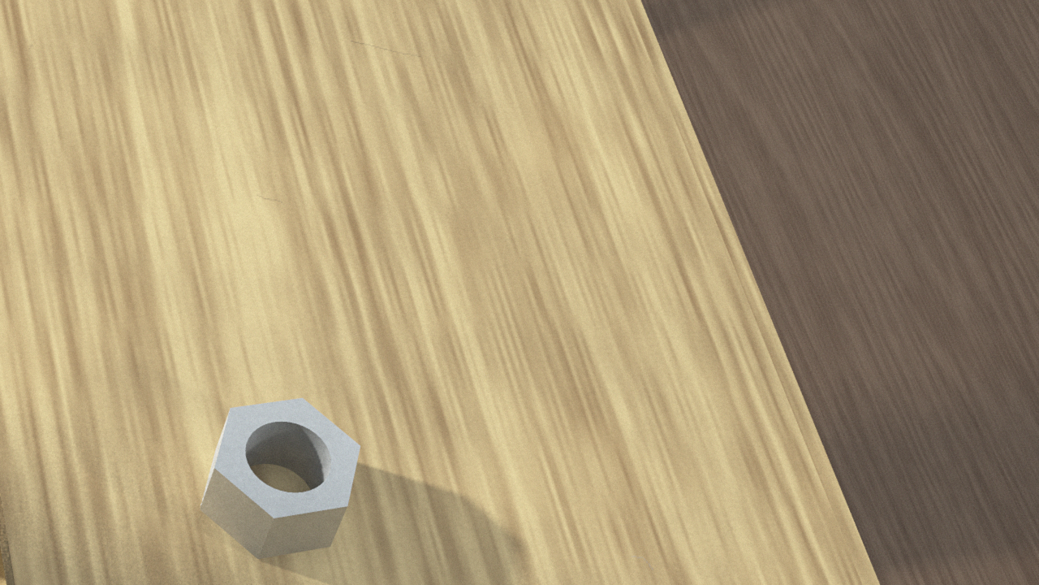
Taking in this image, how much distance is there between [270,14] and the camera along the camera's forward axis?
1.815 feet

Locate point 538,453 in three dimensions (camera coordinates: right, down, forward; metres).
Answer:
(0.004, 0.033, 0.492)

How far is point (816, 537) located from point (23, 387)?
6.41 inches

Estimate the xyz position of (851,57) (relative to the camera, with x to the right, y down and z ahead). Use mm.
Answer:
(276, -195, 2022)

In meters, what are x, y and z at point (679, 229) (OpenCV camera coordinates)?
(0.036, -0.014, 0.548)

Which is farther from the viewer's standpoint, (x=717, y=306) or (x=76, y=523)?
(x=717, y=306)

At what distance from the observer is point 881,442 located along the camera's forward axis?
5.717 feet

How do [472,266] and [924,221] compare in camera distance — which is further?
[924,221]

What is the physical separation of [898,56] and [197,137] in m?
1.578

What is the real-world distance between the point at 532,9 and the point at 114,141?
118 millimetres

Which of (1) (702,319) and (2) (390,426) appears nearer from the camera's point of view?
(2) (390,426)

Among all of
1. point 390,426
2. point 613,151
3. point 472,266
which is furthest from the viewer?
point 613,151

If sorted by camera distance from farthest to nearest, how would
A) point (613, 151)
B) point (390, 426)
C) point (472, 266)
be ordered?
point (613, 151)
point (472, 266)
point (390, 426)

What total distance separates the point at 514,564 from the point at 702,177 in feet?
0.417

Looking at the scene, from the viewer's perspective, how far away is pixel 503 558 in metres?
0.472

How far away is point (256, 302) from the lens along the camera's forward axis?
49.6 centimetres

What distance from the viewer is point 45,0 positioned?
21.03 inches

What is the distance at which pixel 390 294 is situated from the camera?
20.01 inches

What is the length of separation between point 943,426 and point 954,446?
0.70 inches

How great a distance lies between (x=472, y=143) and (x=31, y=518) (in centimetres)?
14.8

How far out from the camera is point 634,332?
523mm

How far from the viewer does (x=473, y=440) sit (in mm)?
489

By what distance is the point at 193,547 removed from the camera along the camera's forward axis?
45.2 cm
